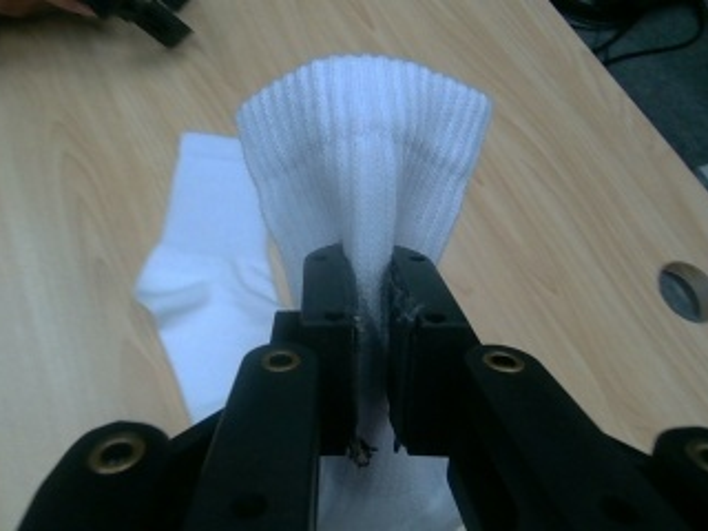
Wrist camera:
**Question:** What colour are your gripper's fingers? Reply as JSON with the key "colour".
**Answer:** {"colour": "black"}

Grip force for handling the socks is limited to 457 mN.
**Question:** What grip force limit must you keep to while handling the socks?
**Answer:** 457 mN

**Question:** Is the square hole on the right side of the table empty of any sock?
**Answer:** Yes, but the hole is round.

**Question:** Would you say the surface at (167, 302) is behind the cuff @ (361, 167), depth-wise, from the camera's view?
**Answer:** yes

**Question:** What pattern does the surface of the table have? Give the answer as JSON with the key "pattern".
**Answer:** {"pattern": "wood grain"}

